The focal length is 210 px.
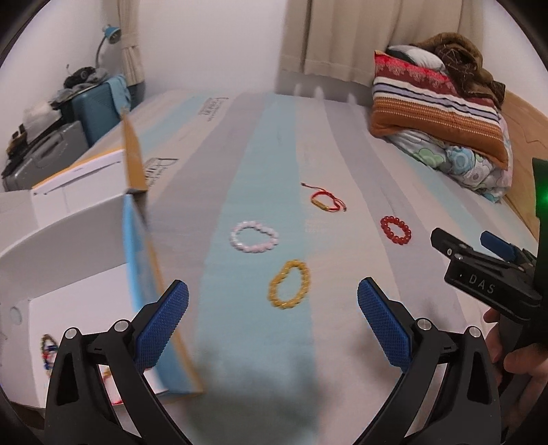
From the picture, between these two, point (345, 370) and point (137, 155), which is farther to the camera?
point (137, 155)

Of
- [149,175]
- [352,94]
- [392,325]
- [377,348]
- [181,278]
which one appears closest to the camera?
[392,325]

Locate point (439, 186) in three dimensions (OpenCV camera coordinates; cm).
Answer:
(59.3, -13.7, 56.4)

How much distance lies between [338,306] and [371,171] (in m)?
0.442

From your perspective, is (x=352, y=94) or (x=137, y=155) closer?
(x=137, y=155)

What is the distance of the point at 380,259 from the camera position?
0.321 metres

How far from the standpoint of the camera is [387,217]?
0.398 meters

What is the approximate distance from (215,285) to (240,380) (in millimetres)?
131

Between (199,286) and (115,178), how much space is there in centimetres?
33.4

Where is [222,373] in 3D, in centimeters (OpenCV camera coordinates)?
(-5.7, 17.0, 19.3)

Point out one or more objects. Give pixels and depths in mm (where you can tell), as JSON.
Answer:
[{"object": "yellow bead bracelet", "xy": [289, 284]}, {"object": "pillow", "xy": [441, 113]}, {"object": "red bead bracelet", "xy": [395, 229]}, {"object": "red cord bracelet", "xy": [324, 199]}, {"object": "striped bed sheet", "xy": [342, 144], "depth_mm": 666}, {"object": "open box", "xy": [69, 274]}]

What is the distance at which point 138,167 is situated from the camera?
324mm

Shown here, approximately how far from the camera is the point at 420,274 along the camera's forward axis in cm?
30.2

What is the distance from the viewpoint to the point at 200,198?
40.0 cm

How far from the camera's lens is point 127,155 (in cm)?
22.3

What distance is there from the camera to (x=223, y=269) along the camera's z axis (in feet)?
0.951

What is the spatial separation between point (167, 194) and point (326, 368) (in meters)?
0.422

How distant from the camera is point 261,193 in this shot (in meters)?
0.424
